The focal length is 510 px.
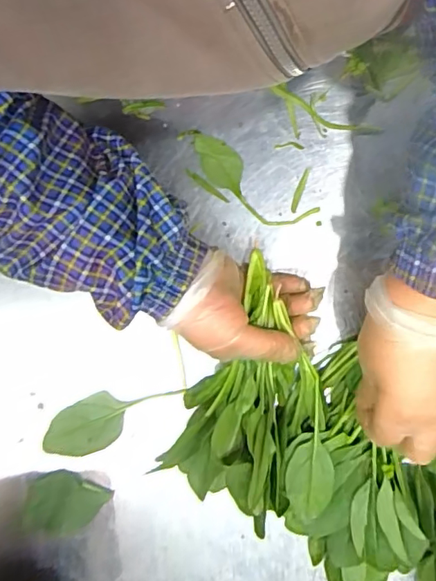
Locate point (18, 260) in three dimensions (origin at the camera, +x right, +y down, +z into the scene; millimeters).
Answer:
(-136, -26, 378)

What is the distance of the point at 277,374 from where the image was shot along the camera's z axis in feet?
1.412

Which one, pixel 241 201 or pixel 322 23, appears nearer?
pixel 322 23

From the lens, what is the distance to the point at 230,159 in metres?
0.457

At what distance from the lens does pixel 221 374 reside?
1.427ft

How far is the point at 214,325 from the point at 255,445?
94 millimetres

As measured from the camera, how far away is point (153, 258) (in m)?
0.355

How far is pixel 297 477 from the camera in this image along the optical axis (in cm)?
43.3

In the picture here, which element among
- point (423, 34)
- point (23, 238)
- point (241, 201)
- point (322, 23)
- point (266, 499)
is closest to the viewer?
point (322, 23)

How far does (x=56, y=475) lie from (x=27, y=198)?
0.803 feet

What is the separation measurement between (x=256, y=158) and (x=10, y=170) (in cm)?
20.9

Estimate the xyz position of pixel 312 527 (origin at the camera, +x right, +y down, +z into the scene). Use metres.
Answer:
(0.077, 0.175, 0.441)

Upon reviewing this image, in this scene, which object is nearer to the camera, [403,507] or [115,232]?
[115,232]

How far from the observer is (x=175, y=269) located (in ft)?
1.217

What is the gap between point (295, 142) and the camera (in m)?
0.451

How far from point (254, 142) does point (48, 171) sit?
18.6cm

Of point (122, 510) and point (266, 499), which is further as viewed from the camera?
point (122, 510)

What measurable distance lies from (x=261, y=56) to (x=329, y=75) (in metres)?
0.238

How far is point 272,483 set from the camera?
1.358 ft

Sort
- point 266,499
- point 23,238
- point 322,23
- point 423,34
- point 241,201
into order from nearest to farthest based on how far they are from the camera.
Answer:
point 322,23 < point 423,34 < point 23,238 < point 266,499 < point 241,201

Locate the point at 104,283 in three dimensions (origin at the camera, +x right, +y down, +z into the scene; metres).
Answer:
(-0.076, -0.010, 0.372)

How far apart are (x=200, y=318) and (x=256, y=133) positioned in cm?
18.1

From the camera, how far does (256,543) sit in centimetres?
47.1
